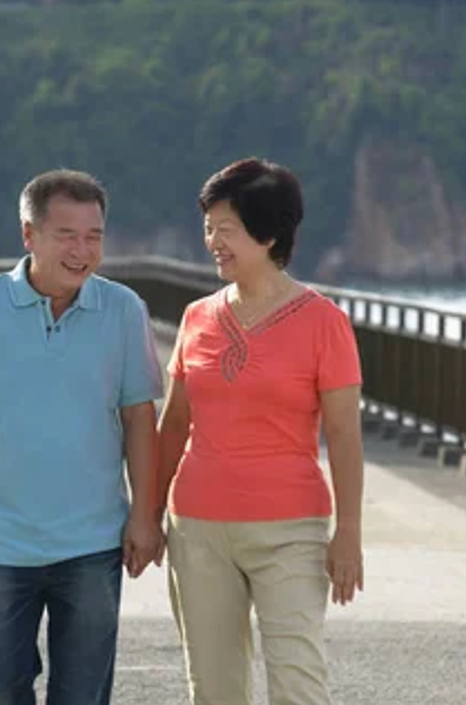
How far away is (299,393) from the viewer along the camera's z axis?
1166 centimetres

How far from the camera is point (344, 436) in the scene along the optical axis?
1181 cm

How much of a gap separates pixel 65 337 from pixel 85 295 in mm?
98

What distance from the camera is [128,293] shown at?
11936 mm

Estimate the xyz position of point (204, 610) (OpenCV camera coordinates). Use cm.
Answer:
(-6, 55, 1195)

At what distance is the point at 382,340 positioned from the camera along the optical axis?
4725 centimetres

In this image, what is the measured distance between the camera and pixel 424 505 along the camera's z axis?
106 feet

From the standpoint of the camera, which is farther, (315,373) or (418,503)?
(418,503)

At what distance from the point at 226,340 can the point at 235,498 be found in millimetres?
334

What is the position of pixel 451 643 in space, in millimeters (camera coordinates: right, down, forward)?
(777, 1035, 20034)

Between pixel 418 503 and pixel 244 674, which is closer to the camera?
pixel 244 674

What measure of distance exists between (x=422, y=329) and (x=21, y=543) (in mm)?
32259

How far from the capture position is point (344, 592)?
38.8ft

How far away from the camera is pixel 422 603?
74.1ft

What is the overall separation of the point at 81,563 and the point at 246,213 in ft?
2.68

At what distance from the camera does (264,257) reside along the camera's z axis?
11.7 meters

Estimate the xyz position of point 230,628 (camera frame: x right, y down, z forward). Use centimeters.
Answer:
(0, 59, 1200)

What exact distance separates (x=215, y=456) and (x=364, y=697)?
5716 mm

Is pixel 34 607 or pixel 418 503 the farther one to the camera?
pixel 418 503

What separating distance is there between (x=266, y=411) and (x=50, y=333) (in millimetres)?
527

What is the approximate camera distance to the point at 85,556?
1180 cm
